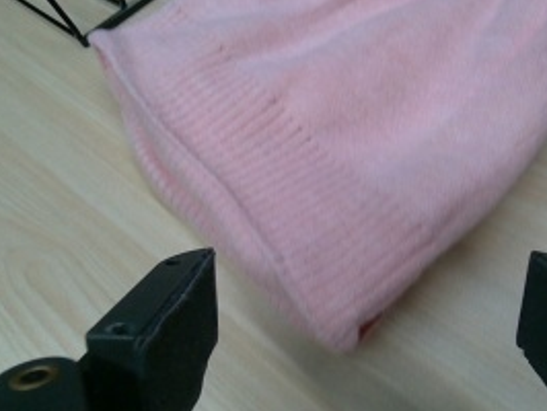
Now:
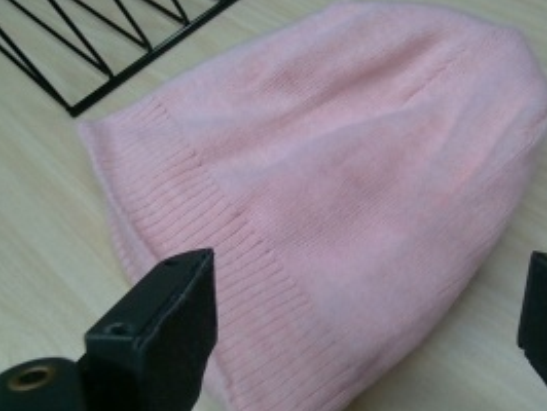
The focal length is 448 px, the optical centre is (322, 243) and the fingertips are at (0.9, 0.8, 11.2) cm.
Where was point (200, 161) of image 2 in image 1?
[228, 55]
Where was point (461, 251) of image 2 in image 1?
[535, 104]
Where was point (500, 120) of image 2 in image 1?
out of view
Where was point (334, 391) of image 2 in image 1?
[404, 255]
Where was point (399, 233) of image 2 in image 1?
[455, 107]
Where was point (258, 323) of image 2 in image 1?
[305, 204]
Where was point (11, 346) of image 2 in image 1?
[28, 264]
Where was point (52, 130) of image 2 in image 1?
[64, 60]
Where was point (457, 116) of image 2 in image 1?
out of view
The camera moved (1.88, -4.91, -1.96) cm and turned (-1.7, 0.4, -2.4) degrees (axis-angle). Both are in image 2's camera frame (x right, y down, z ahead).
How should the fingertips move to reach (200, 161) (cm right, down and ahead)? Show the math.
Match in image 1: (228, 55)
Lens distortion: small
With the camera's turn undone = (228, 55) rotated by (1.7, -0.4, 2.4) degrees = (232, 35)
Parallax in y = 35 - 161 = -126 px
Pixels from centre = 35 - 243 = -208 px
Depth = (focal length * move down - pixels from centre * move ahead) / parallax = (448 * (-4.91) - (-208) * (-1.96)) / (-126) = (-2199.68 - 407.68) / (-126) = -2607.36 / (-126) = 20.7 cm
Right of the camera = (x - centre x) * depth / focal length = (200 - 322) * 20.7 / 448 = -5.6 cm
Down from the camera = (y - centre y) * depth / focal length = (161 - 243) * 20.7 / 448 = -3.8 cm
From the fingertips = (right, down, depth) - fingertips = (-5.6, -3.8, 20.7) - (0.9, 0.8, 11.2) = (-6.5, -4.6, 9.5) cm
Would closing now pinch that exact spot? no
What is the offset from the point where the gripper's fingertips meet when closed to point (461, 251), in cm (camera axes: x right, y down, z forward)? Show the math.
Match in image 1: (535, 104)
Lens distortion: small
With the camera's turn undone = (535, 104) rotated by (1.7, -0.4, 2.4) degrees = (539, 99)
Parallax in y = 99 - 251 = -152 px
Pixels from centre = 99 - 243 = -144 px
Depth = (focal length * move down - pixels from centre * move ahead) / parallax = (448 * (-4.91) - (-144) * (-1.96)) / (-152) = (-2199.68 - 282.24) / (-152) = -2481.92 / (-152) = 16.3 cm
Right of the camera = (x - centre x) * depth / focal length = (461 - 322) * 16.3 / 448 = 5.1 cm
Down from the camera = (y - centre y) * depth / focal length = (251 - 243) * 16.3 / 448 = 0.3 cm
From the fingertips = (right, down, depth) - fingertips = (5.1, 0.3, 16.3) - (0.9, 0.8, 11.2) = (4.2, -0.5, 5.1) cm
Would closing now pinch that exact spot? no
